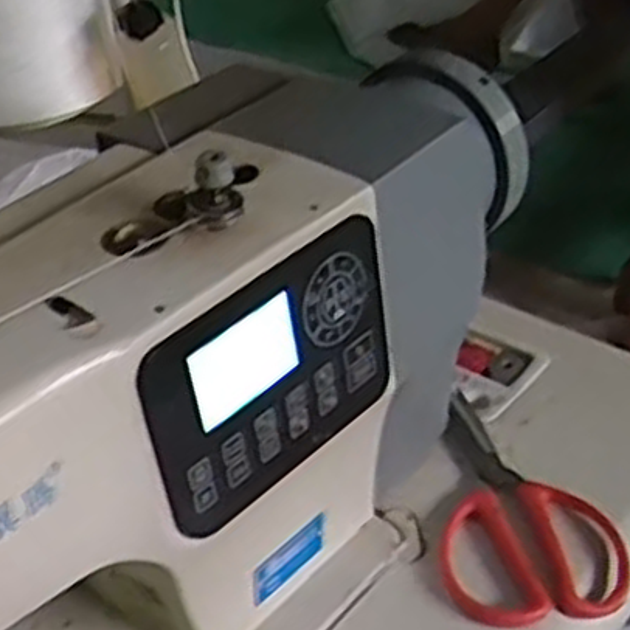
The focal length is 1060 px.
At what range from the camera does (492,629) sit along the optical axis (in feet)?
1.844

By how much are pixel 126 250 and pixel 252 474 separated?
0.116 m

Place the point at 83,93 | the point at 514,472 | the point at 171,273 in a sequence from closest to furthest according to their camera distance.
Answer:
the point at 171,273 → the point at 514,472 → the point at 83,93

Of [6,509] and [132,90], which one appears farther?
[132,90]

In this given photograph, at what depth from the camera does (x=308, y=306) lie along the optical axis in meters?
0.486

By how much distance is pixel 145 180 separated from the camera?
1.678 ft

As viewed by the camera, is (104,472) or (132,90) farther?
(132,90)

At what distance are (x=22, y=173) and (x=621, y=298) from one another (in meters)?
1.092

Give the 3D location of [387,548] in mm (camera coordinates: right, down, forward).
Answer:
(42, 137, 615)

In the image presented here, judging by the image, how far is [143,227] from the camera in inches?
18.67

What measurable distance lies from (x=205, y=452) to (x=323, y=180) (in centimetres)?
14.3

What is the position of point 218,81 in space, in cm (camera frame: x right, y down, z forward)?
(-5.7, -13.7, 63.2)

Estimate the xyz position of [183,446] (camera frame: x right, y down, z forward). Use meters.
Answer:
(-0.056, 0.056, 0.446)

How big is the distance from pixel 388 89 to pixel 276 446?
218mm

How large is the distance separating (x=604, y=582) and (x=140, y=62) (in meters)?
0.503

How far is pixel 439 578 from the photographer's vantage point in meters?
0.592

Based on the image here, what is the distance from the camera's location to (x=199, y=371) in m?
0.439

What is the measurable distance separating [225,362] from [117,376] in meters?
0.058

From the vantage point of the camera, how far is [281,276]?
18.13 inches

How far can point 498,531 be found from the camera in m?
0.618

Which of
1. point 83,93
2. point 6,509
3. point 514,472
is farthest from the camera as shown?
point 83,93

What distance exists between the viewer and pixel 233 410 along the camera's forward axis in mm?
460

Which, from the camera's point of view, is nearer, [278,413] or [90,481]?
[90,481]
